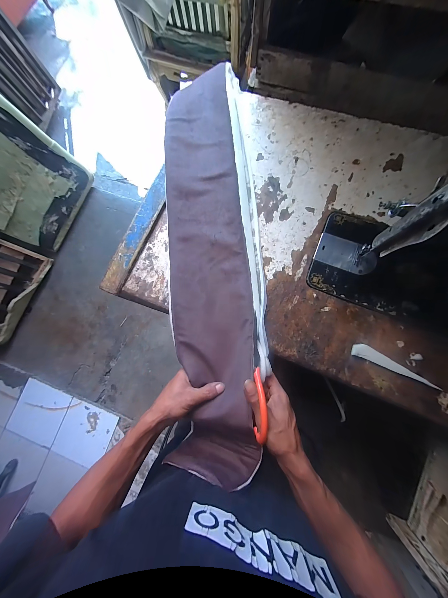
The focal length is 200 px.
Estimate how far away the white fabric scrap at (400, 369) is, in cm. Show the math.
Edges: (350, 352), (441, 389)
True size: about 17.7 cm
Size in pixels = sqrt((441 - 350)^2 + (389 - 352)^2) = 98 px
Depth = focal length * true size / size in pixels = 200 * 17.7 / 98 = 36.1 cm
